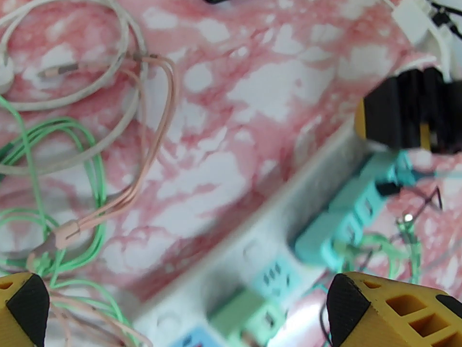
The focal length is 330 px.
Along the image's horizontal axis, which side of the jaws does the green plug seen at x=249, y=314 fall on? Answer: right
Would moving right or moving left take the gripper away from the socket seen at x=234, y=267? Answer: left
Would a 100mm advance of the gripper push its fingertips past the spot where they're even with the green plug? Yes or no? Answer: yes
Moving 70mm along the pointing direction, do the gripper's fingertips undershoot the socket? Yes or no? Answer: yes
